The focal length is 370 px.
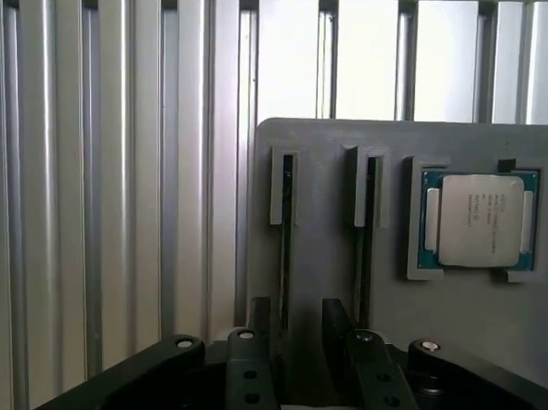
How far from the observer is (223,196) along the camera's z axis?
190 millimetres

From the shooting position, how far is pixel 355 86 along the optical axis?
187mm

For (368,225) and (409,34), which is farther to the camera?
(409,34)

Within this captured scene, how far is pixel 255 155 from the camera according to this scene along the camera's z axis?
18.4 cm

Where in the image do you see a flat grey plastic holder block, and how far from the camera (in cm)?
[331,137], 18.1 cm

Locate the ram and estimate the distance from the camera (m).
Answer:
(287, 241), 0.170 m

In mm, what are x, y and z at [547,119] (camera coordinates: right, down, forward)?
(140, -44, 188)

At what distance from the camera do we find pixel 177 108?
0.189 meters

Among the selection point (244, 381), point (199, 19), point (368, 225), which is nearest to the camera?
point (244, 381)

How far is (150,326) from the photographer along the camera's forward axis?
0.192 metres

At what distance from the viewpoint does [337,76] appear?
18.7 cm

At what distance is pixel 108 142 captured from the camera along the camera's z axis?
0.188m

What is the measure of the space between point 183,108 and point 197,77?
0.058ft

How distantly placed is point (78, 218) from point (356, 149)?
0.477 ft

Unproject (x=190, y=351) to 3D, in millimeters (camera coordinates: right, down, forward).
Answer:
(-23, 40, 98)

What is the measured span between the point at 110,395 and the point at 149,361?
0.015 m

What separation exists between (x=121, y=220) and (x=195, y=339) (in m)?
0.107

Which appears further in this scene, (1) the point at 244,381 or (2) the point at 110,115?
(2) the point at 110,115

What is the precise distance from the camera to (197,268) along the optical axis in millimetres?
191
